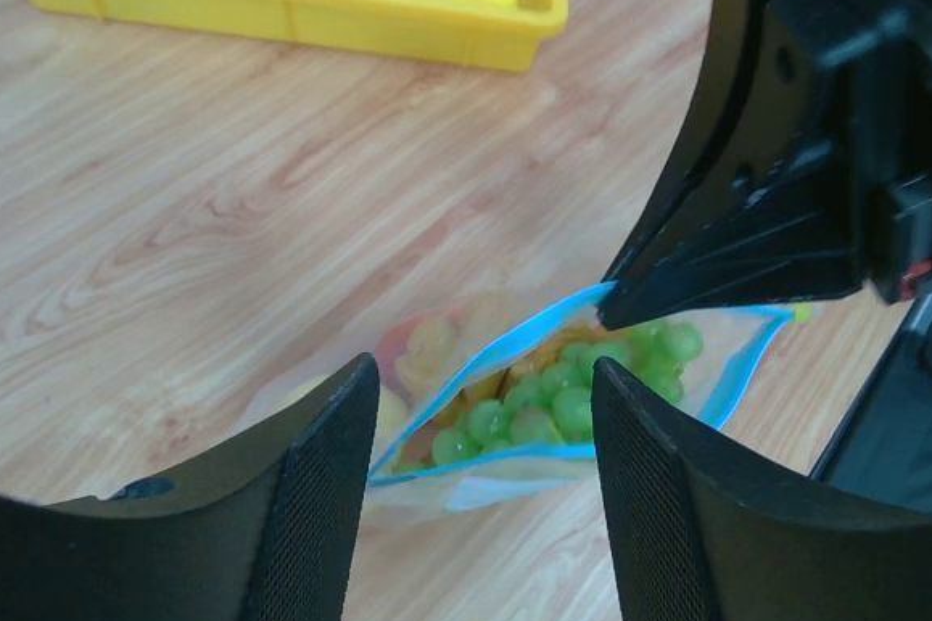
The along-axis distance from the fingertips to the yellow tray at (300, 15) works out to 12.8 inches.
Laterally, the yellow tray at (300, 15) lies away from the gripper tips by 4.9 inches left.
